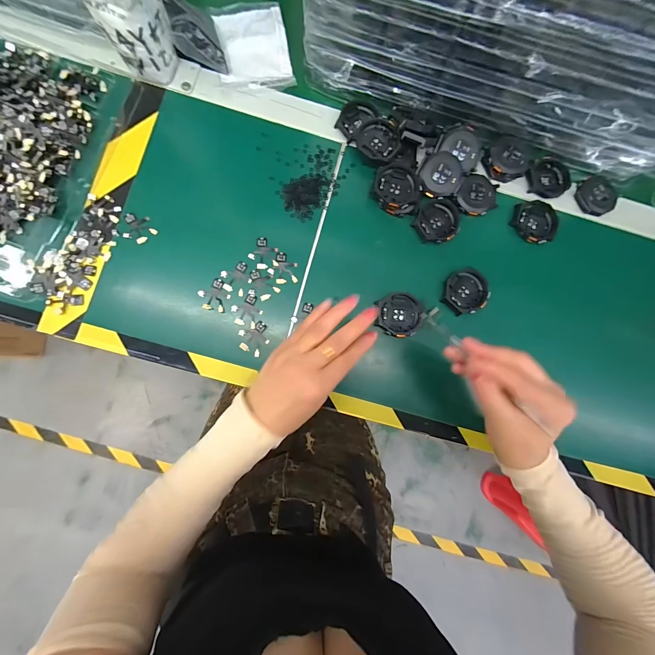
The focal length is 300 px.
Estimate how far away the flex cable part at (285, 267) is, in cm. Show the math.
Edge pixels: (282, 252), (282, 284)
Real size ≈ 3.6 cm
Apparent size = 284 - 252 = 32 px
Distance from the camera = focal length × real size / apparent size = 300 × 3.6 / 32 = 33.8 cm
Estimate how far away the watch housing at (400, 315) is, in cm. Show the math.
Edge pixels: (378, 315), (425, 315)
Real size ≈ 5.2 cm
Apparent size = 425 - 378 = 47 px
Distance from the camera = focal length × real size / apparent size = 300 × 5.2 / 47 = 33.2 cm
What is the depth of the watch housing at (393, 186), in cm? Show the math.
Edge pixels: (394, 163), (394, 216)
Real size ≈ 6.0 cm
Apparent size = 216 - 163 = 53 px
Distance from the camera = focal length × real size / apparent size = 300 × 6.0 / 53 = 34.0 cm
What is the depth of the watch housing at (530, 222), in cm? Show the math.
Edge pixels: (509, 222), (558, 222)
Real size ≈ 5.9 cm
Apparent size = 558 - 509 = 49 px
Distance from the camera = focal length × real size / apparent size = 300 × 5.9 / 49 = 36.1 cm
